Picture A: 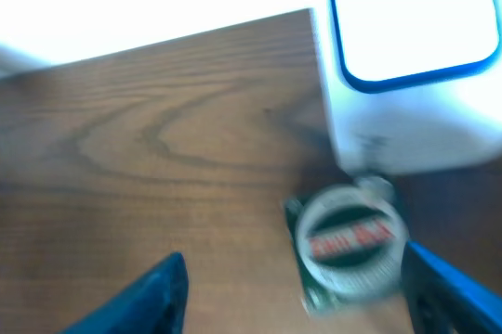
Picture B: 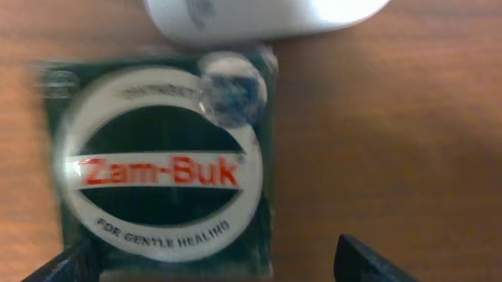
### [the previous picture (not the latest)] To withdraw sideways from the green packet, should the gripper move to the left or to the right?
Left

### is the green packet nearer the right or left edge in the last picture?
Left

